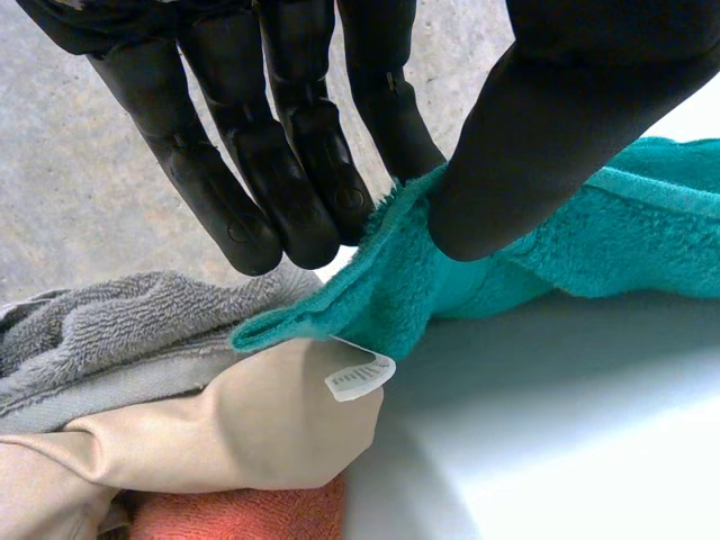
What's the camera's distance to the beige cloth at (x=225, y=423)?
From the viewpoint of this photo, the beige cloth at (x=225, y=423) is 7.7 in away.
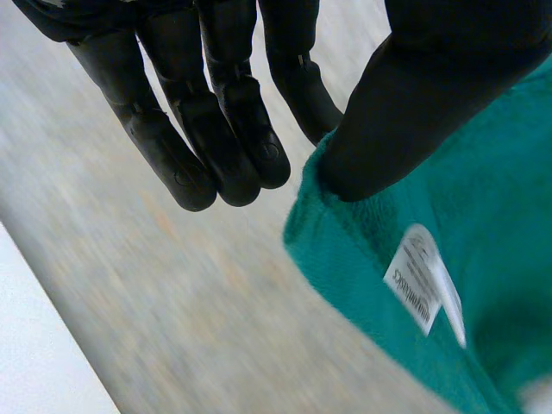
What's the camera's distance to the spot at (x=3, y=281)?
From the viewpoint of this photo, the spot at (x=3, y=281) is 19.9 in away.
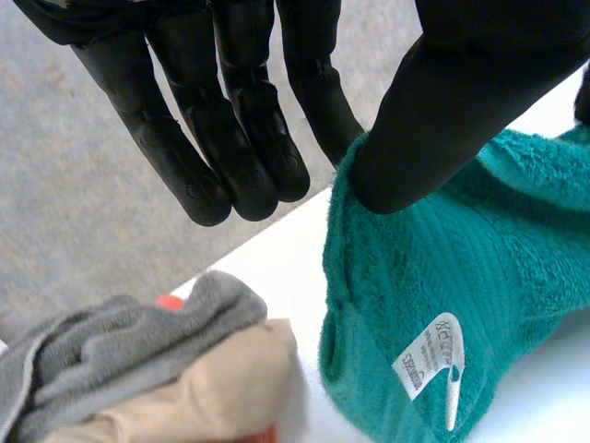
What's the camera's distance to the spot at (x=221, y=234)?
From the viewpoint of this photo, the spot at (x=221, y=234) is 28.5 in away.
